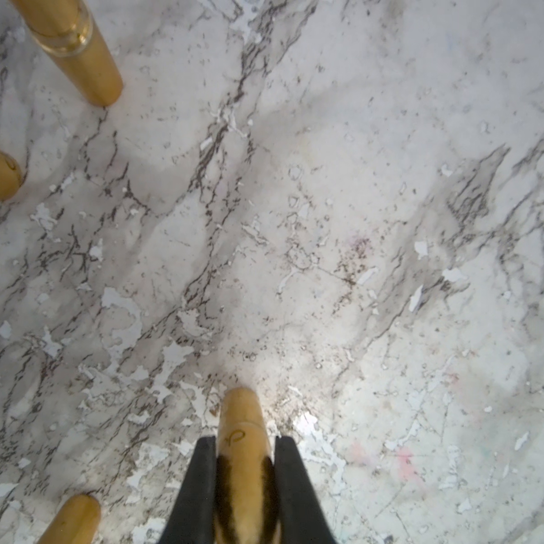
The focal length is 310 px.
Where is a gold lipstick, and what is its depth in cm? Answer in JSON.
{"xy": [60, 21], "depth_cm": 8.6}
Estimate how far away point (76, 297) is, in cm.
13.1
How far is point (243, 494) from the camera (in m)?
0.07
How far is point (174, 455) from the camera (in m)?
0.14
